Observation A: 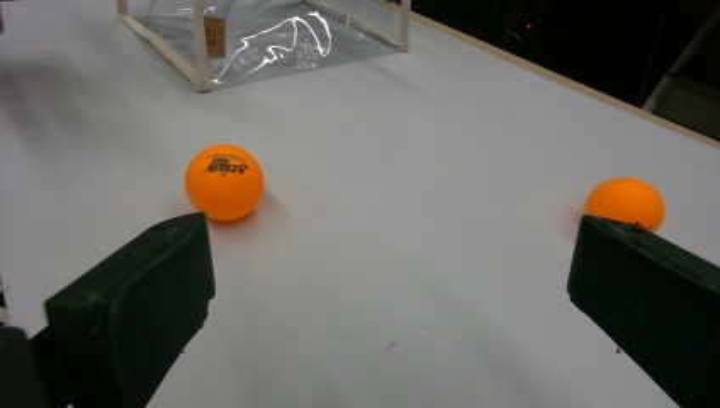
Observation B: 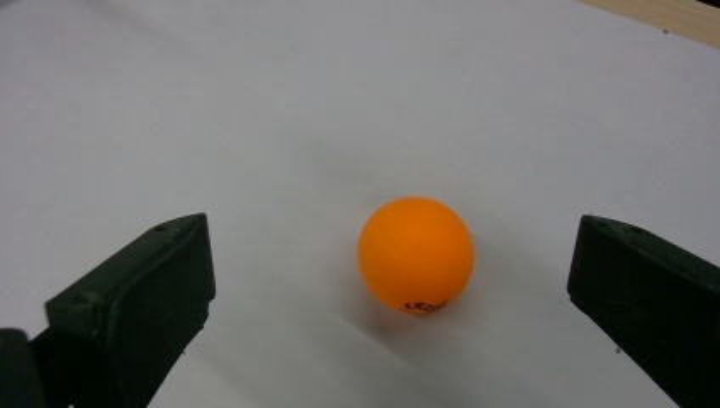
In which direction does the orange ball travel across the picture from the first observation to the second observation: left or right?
Right
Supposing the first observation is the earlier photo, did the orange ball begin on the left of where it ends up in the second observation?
Yes
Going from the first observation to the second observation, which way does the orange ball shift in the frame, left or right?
Right
